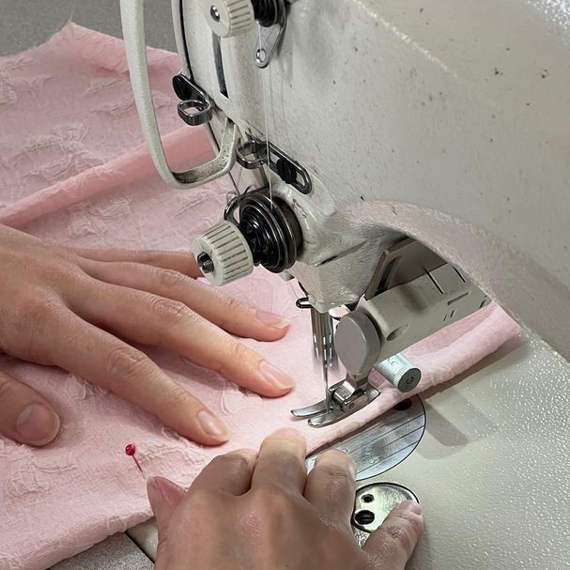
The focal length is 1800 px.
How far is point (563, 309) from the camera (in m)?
0.486
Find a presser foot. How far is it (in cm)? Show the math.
Pixel: (339, 402)
Endpoints: (298, 419), (373, 386)
Size in pixels = sqrt((373 - 298)^2 + (419 - 386)^2) = 82 px
True size: about 2.9 cm
Distance = focal length * true size / size in pixels = 1800 * 2.9 / 82 = 63.7 cm
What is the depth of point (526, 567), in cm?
59.4
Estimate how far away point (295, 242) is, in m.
0.564
